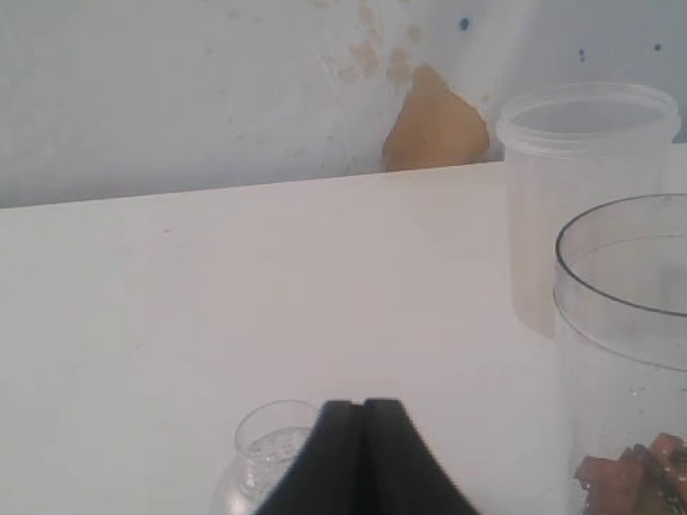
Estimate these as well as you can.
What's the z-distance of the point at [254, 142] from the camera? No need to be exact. about 67 cm
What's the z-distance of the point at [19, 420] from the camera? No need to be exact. about 41 cm
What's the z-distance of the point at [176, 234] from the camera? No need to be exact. about 60 cm
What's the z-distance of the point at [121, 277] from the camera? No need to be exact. about 55 cm
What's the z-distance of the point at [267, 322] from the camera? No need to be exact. about 47 cm
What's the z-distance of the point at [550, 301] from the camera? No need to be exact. about 42 cm
